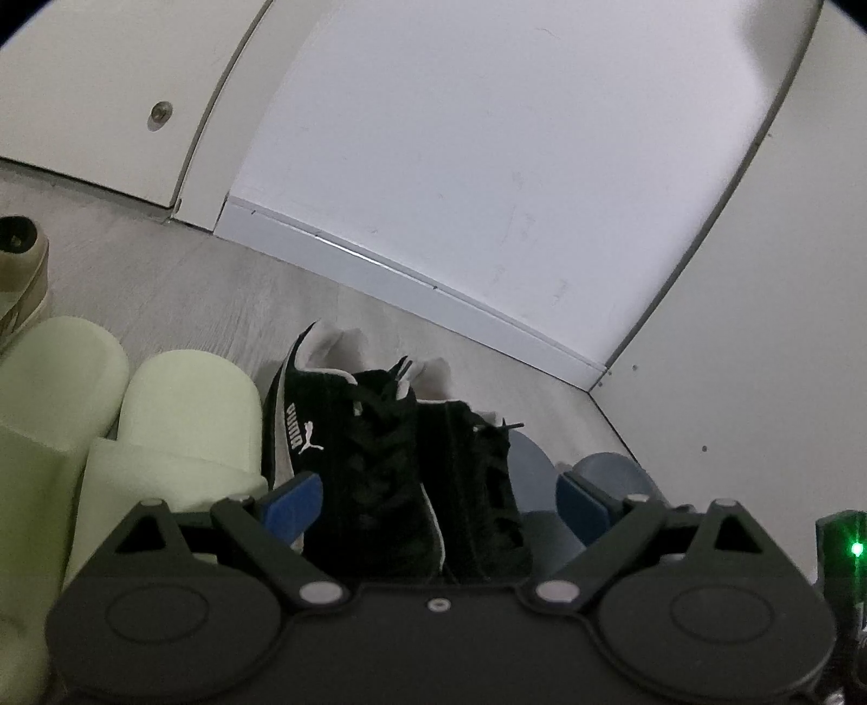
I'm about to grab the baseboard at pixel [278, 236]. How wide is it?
58 mm or so.
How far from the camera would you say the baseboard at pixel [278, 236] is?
Its depth is about 501 mm.
